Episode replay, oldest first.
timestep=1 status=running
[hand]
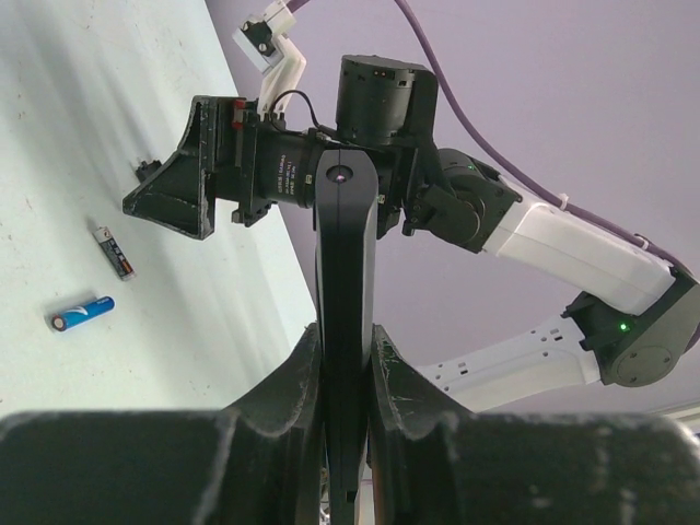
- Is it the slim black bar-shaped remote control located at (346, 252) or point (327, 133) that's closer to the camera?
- The slim black bar-shaped remote control located at (346, 252)
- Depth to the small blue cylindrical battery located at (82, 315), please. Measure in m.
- 0.263 m
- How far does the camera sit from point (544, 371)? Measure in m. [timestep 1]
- 0.435 m
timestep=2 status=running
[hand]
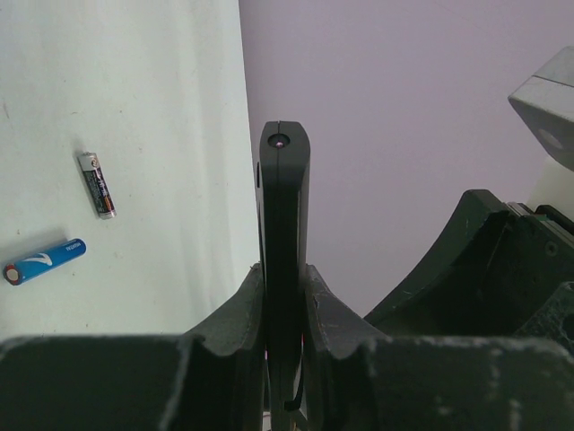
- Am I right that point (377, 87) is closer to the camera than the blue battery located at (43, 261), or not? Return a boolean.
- False
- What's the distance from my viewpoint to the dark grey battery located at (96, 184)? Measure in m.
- 0.218 m
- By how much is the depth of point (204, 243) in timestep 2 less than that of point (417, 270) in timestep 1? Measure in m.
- 0.397 m
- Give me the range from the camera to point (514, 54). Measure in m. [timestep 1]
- 0.714 m
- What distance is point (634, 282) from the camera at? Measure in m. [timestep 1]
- 0.379 m
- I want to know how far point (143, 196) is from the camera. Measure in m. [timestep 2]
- 0.281 m
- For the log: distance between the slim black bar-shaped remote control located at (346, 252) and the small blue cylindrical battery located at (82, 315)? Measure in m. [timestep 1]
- 0.247 m
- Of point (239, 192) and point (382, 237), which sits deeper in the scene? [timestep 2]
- Point (382, 237)
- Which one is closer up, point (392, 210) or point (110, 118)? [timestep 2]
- Point (110, 118)
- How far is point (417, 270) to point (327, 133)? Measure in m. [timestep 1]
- 0.495 m
